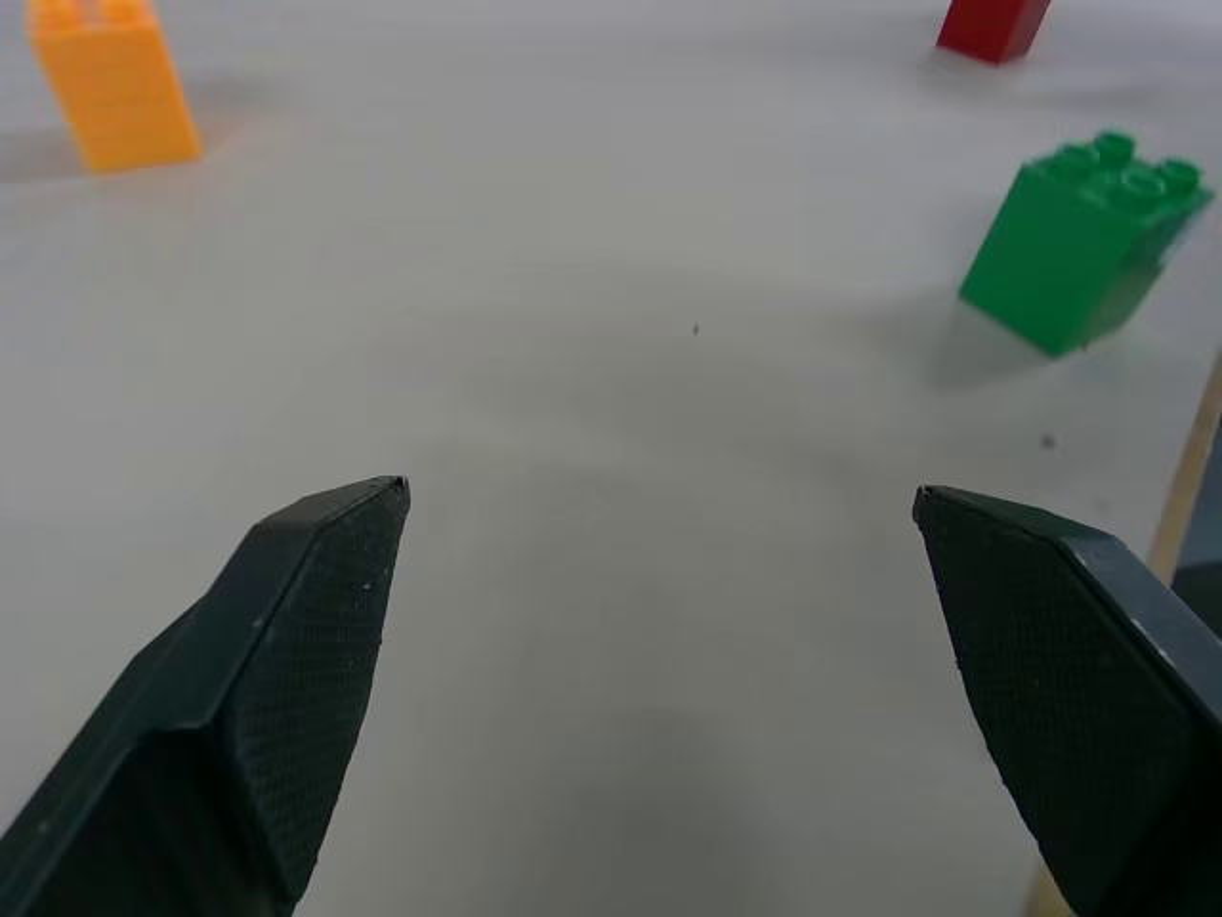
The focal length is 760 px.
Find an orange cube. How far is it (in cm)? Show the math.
Pixel: (104, 52)
Opposite edges: (58, 98), (170, 59)
Apparent size = √((170 - 58)² + (98 - 59)²) = 119 px
Real size ≈ 3.3 cm
Depth = focal length · real size / apparent size = 760 · 3.3 / 119 = 21.1 cm
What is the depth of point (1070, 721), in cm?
6.8
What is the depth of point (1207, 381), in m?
0.183
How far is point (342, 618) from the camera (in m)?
0.077
